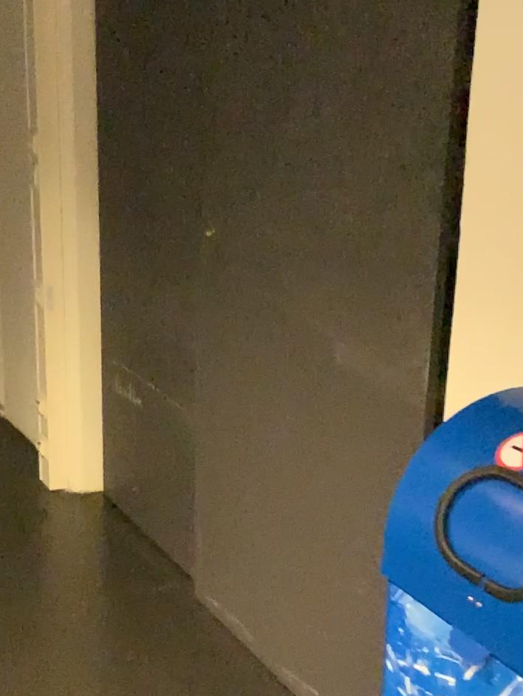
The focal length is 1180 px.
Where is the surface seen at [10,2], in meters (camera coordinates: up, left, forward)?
(1.22, 0.89, 4.17)

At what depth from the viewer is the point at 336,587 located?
2578 mm

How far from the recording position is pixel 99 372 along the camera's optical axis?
4031 mm

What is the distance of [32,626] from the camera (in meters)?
3.11

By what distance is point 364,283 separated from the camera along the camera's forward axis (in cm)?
238

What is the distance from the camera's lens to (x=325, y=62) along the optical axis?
2.42 m

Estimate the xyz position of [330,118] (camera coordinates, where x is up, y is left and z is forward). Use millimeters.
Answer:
(462, -138, 2429)

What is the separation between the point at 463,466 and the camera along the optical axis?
4.74 ft

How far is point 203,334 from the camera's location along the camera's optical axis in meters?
3.13

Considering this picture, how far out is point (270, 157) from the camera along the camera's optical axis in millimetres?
2688

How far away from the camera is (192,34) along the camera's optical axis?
3033mm
